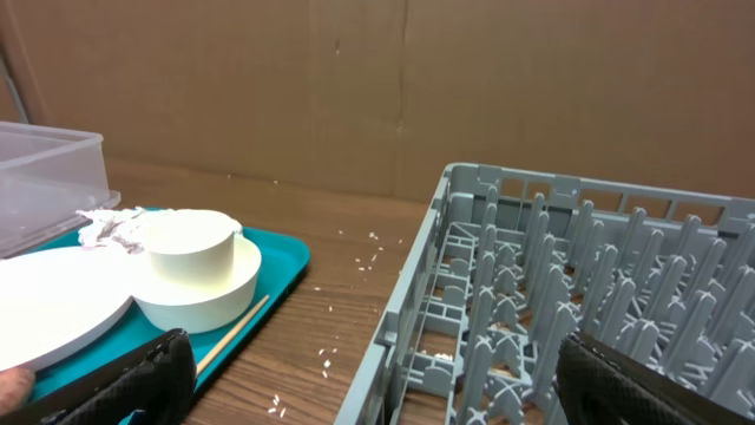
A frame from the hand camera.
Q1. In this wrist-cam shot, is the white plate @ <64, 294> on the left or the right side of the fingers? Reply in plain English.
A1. Measured against the claw, the white plate @ <64, 294> lies left.

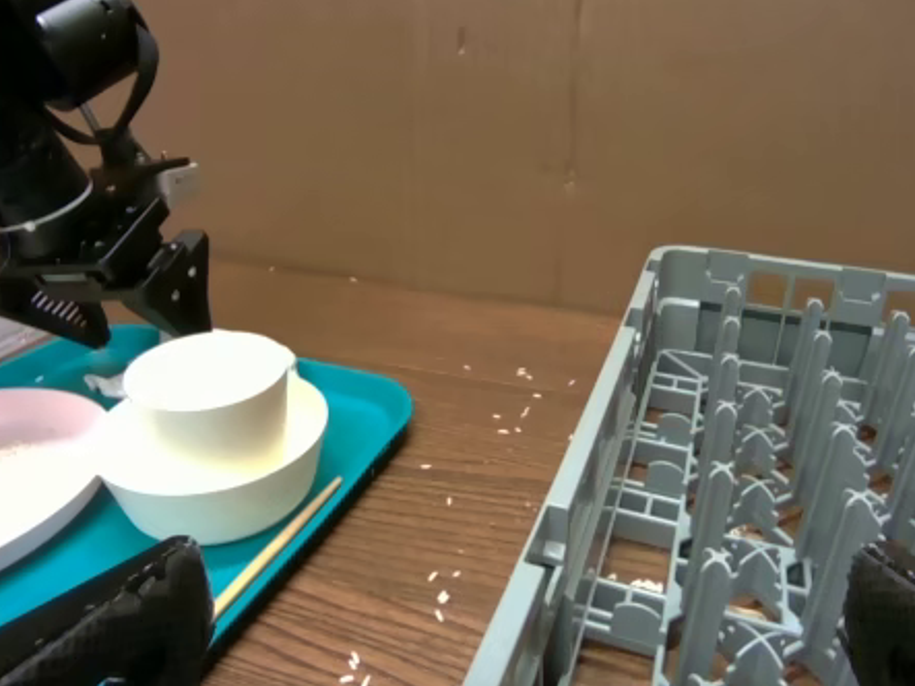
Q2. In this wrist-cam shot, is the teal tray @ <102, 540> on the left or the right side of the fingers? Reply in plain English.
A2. Measured against the claw, the teal tray @ <102, 540> lies left.

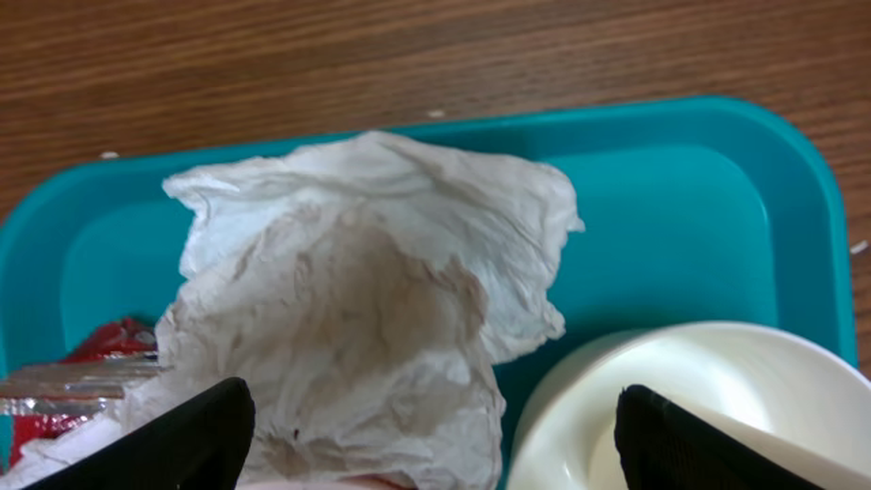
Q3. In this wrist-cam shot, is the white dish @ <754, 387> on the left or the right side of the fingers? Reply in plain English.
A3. Measured against the claw, the white dish @ <754, 387> lies right.

